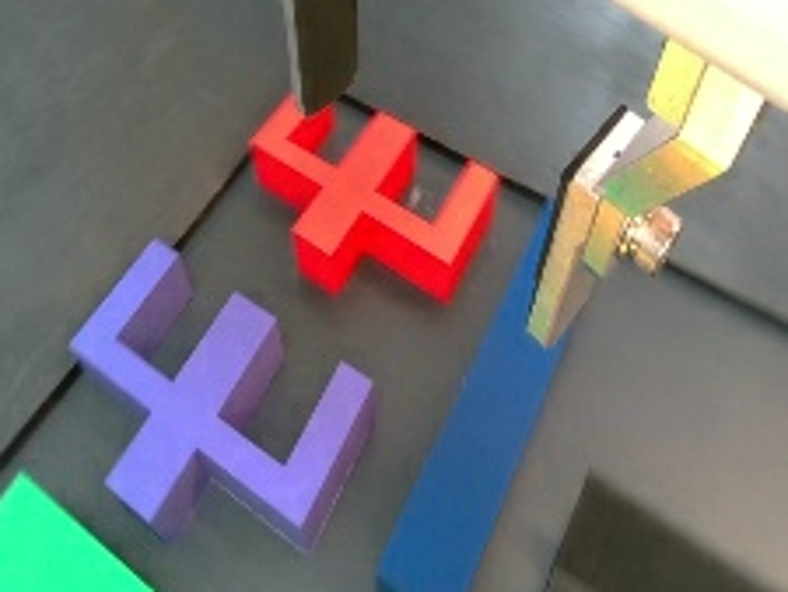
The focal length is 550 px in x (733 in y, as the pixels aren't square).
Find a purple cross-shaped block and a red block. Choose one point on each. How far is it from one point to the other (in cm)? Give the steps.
Purple cross-shaped block: at (190, 439), depth ~ 27.3 cm
Red block: at (351, 208), depth ~ 34.5 cm
Gap in the image plane ~ 12.1 cm
Depth gap = 34.5 - 27.3 = 7.2 cm
Straight-line distance = sqrt(gap in the image plane**2 + depth gap**2) = sqrt(12.1**2 + 7.2**2) = 14.1 cm
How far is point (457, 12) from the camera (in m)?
0.393
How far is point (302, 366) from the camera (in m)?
0.328
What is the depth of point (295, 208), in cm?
38.6
